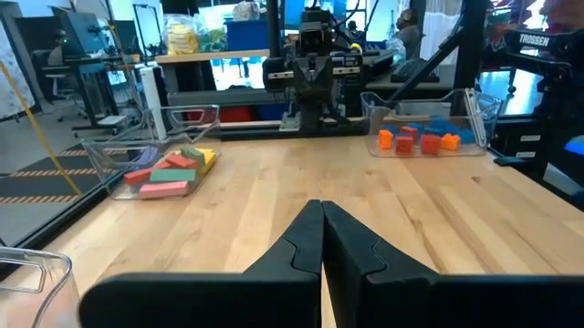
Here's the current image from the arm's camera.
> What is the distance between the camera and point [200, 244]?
It's about 0.383 meters away.
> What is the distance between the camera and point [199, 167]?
It's about 0.558 meters away.
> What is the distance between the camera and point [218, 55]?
It's about 2.353 meters away.
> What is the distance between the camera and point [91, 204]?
It's about 0.481 meters away.
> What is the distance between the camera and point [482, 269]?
It's about 0.313 meters away.
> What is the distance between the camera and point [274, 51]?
It's about 1.091 meters away.
